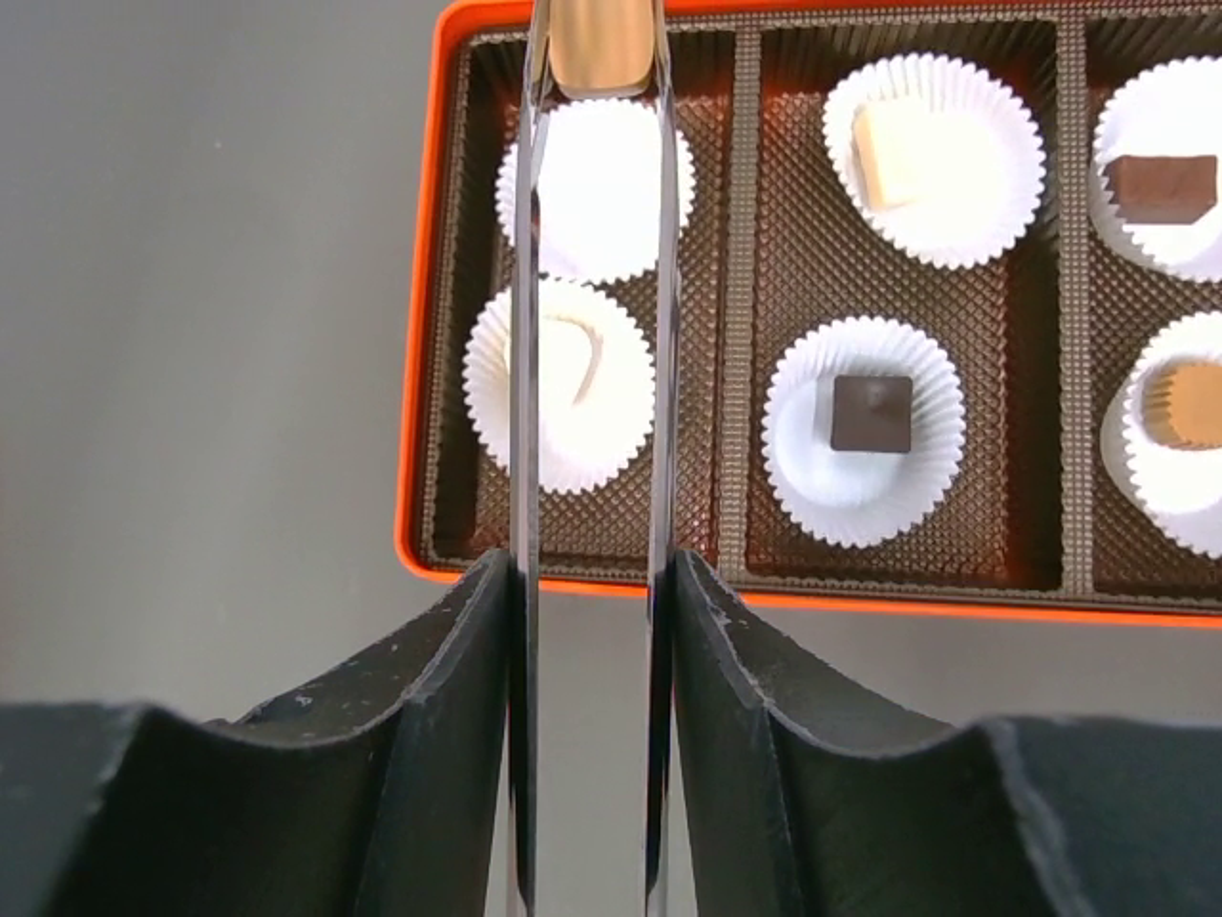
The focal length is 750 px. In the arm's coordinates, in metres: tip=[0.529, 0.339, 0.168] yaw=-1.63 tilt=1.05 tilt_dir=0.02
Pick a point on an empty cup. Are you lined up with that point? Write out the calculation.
Empty cup: at (596, 191)
Spot straight below the gripper: (631, 576)
Offset right in the image ≈ -0.014 m
Offset up in the image ≈ 0.141 m
Image right, in the arm's axes = (cos(yaw), sin(yaw)) = (cos(-1.63), sin(-1.63)) = (-0.059, -0.998)
Image up, in the arm's axes = (-sin(yaw), cos(yaw)) = (0.998, -0.059)
Move = offset right × image right + offset up × image up = -0.014 × (-0.059, -0.998) + 0.141 × (0.998, -0.059) = (0.142, 0.006) m
Goal = tip + move = (0.529, 0.339) + (0.142, 0.006) = (0.671, 0.345) m
Length of the move = √(0.142² + 0.006²) = 0.142 m
Lined up (within 0.02 m)? 0.142 ≥ 0.02, so no
